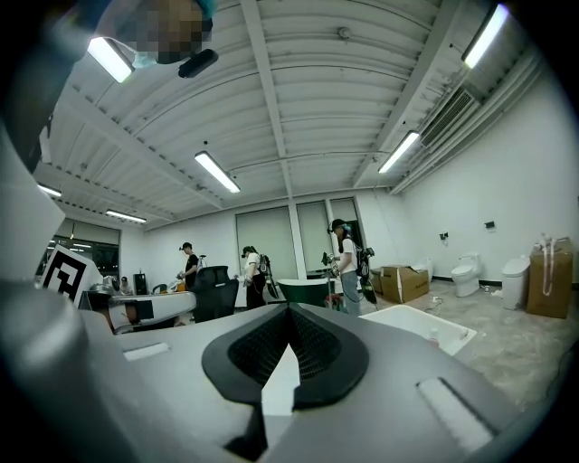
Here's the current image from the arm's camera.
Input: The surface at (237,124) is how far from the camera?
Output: It's about 139.0 cm away.
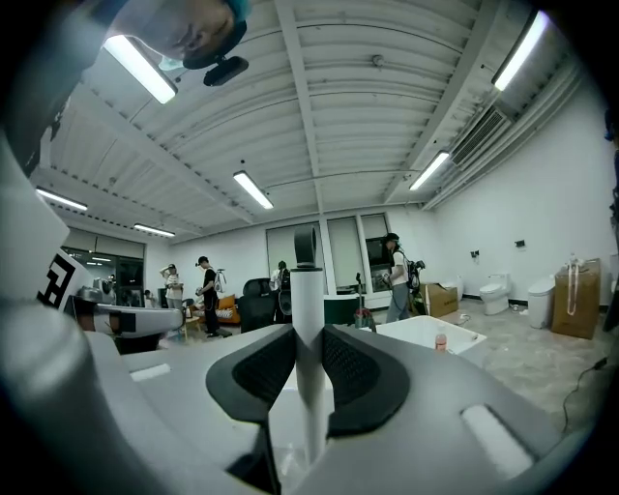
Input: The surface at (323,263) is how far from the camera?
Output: It's about 368.9 cm away.
